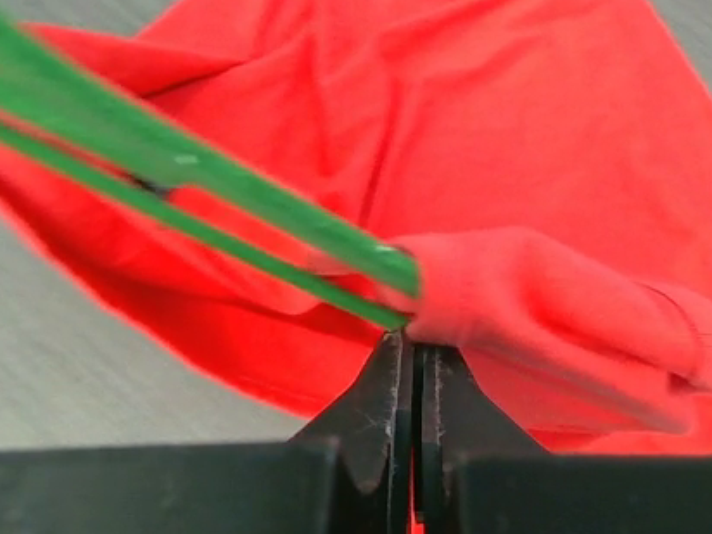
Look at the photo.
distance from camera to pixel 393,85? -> About 0.474 m from the camera.
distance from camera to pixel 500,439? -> About 0.085 m from the camera.
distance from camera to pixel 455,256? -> About 0.131 m from the camera.
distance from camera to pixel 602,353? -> About 0.143 m from the camera.
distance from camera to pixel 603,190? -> About 0.466 m from the camera.
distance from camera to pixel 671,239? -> About 0.454 m from the camera.
